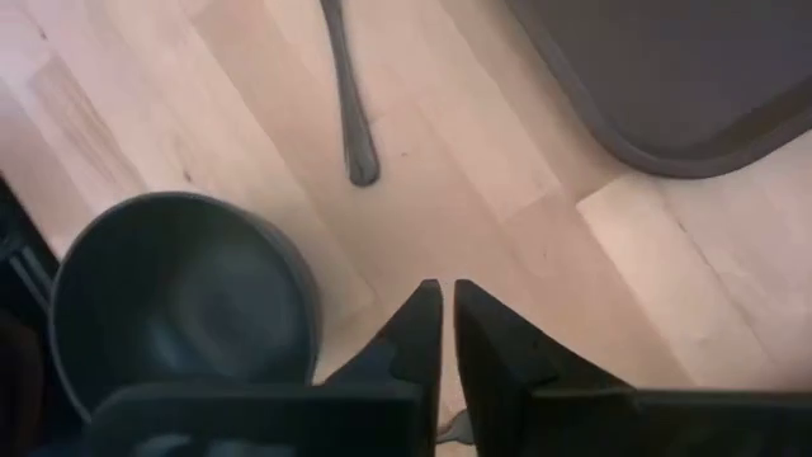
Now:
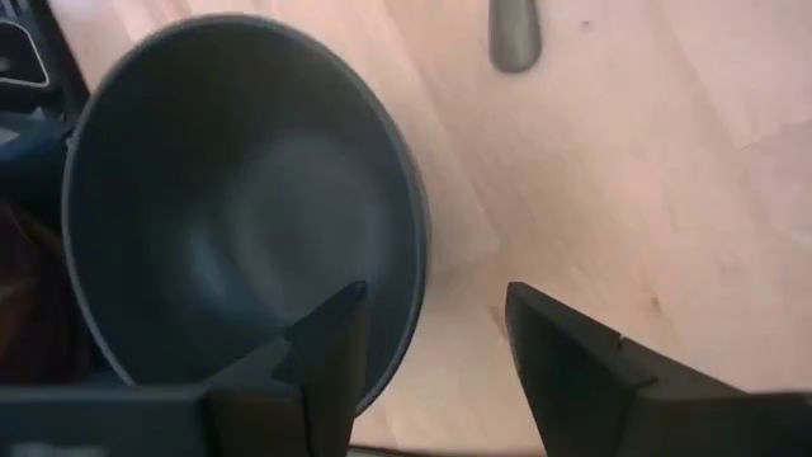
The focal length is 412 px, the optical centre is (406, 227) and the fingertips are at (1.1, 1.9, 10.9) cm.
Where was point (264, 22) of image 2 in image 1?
[193, 196]
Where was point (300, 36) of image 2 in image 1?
[216, 201]
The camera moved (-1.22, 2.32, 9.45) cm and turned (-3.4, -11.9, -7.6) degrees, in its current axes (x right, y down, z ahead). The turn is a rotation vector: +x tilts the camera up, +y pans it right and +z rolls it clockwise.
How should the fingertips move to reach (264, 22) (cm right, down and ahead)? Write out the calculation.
Same point in image 1: (193, 196)
Lens distortion: small
Without the rotation = (193, 196) rotated by (3.4, 11.9, 7.6) degrees = (298, 154)
Shift in y = 154 - 22 = 132 px
Pixels from centre = 154 - 227 = -73 px
Depth = (focal length · move down - pixels from centre · move ahead) / shift = (412 · 2.32 - (-73) · 9.45) / 132 = (955.84 - (-689.85)) / 132 = 1645.69 / 132 = 12.5 cm
Right of the camera = (x - centre x) · depth / focal length = (264 - 406) · 12.5 / 412 = -4.3 cm
Down from the camera = (y - centre y) · depth / focal length = (22 - 227) · 12.5 / 412 = -6.2 cm
From the fingertips = (right, down, depth) - fingertips = (-4.3, -6.2, 12.5) - (1.1, 1.9, 10.9) = (-5.4, -8.1, 1.6) cm
Would closing now pinch that exact spot? no
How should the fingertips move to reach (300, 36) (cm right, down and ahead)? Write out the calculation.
Same point in image 1: (216, 201)
Lens distortion: small
Without the rotation = (216, 201) rotated by (3.4, 11.9, 7.6) degrees = (317, 161)
Shift in y = 161 - 36 = 125 px
Pixels from centre = 161 - 227 = -66 px
Depth = (focal length · move down - pixels from centre · move ahead) / shift = (412 · 2.32 - (-66) · 9.45) / 125 = (955.84 - (-623.7)) / 125 = 1579.54 / 125 = 12.6 cm
Right of the camera = (x - centre x) · depth / focal length = (300 - 406) · 12.6 / 412 = -3.2 cm
Down from the camera = (y - centre y) · depth / focal length = (36 - 227) · 12.6 / 412 = -5.8 cm
From the fingertips = (right, down, depth) - fingertips = (-3.2, -5.8, 12.6) - (1.1, 1.9, 10.9) = (-4.3, -7.7, 1.7) cm
Would closing now pinch that exact spot? no
